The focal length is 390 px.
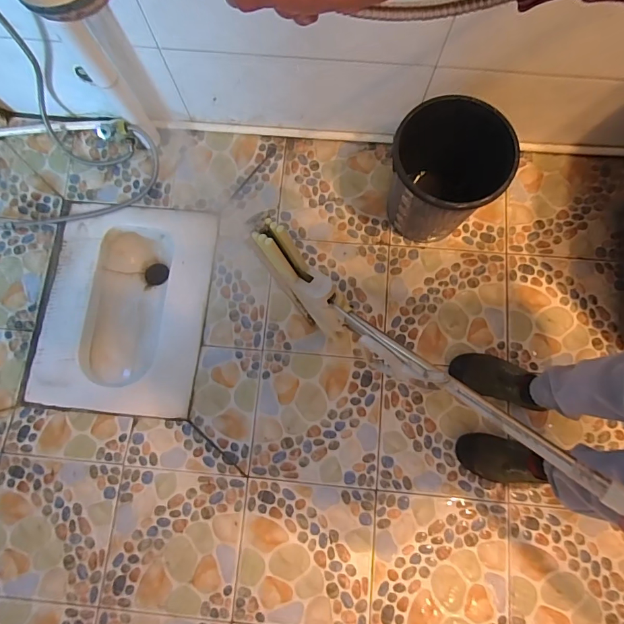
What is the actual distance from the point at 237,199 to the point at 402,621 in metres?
1.078

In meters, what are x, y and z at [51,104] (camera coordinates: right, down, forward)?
(-0.707, -0.563, 1.072)

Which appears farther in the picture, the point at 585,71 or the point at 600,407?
the point at 585,71

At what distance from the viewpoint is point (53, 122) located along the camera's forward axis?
1101mm

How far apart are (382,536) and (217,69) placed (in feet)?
3.724

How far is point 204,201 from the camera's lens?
107.9 cm

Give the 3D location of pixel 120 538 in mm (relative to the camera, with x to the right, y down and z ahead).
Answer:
(-435, 513, 895)

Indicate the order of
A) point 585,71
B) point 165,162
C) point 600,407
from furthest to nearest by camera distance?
point 165,162, point 585,71, point 600,407

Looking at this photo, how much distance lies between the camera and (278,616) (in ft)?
2.797

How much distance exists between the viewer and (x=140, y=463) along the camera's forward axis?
3.054 ft

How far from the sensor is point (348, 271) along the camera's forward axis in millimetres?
1019

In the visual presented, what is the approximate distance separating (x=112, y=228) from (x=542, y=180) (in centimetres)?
117.1

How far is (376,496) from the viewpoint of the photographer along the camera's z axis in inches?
35.75

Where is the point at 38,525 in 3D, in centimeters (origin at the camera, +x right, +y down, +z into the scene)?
(-62.5, 48.8, 90.1)

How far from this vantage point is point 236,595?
0.864m

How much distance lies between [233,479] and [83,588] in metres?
0.393

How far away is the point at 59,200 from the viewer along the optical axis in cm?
109.9

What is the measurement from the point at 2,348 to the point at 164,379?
424 millimetres

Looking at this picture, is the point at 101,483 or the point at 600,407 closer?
the point at 600,407

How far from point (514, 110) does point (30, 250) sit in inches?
50.49

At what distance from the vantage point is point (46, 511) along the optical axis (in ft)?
2.973

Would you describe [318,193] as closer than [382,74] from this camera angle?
No

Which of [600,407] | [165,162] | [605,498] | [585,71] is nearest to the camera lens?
[605,498]
